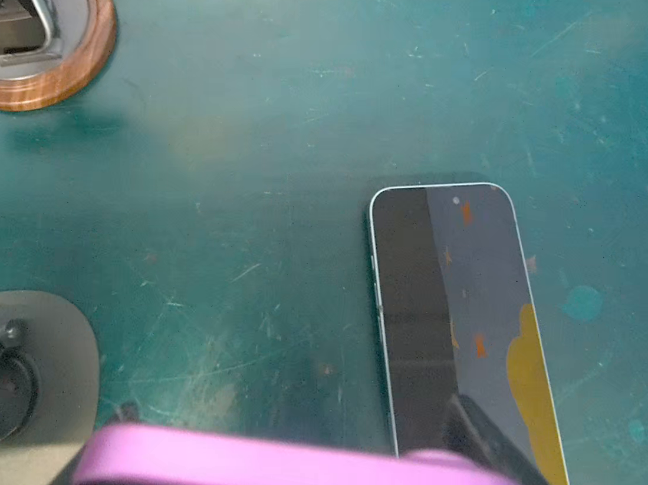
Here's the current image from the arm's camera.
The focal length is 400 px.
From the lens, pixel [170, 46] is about 0.204 metres away.
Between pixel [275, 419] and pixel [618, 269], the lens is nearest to pixel [275, 419].
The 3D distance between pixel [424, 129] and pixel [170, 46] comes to 0.146 metres.
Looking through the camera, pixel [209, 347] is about 0.182 metres away.
